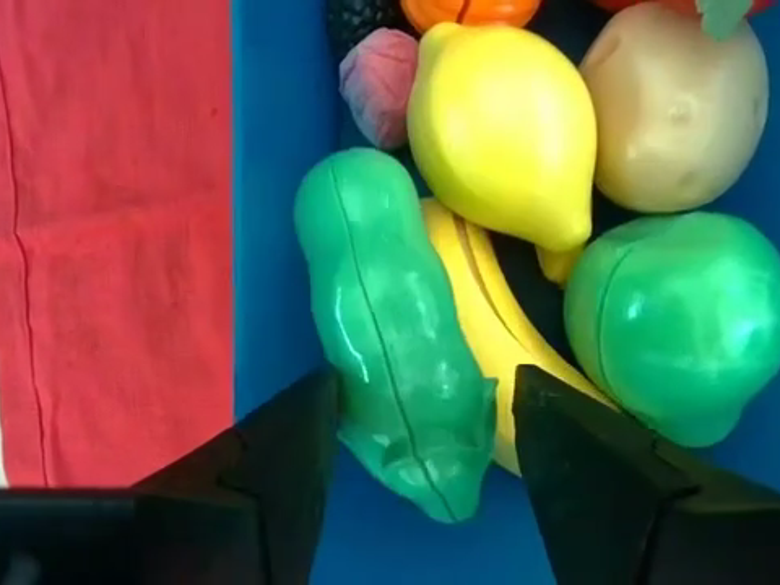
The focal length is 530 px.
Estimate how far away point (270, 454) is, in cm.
6.8
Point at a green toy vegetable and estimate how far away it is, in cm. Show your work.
Position in the image: (416, 428)
Opposite edges: (358, 148), (441, 520)
Size in pixels = √((441 - 358)² + (520 - 148)²) = 381 px
Real size ≈ 8.0 cm
Depth = focal length × real size / size in pixels = 530 × 8.0 / 381 = 11.1 cm
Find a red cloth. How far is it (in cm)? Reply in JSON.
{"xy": [99, 73], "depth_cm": 17.9}
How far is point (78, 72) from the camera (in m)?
0.180
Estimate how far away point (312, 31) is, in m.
0.141
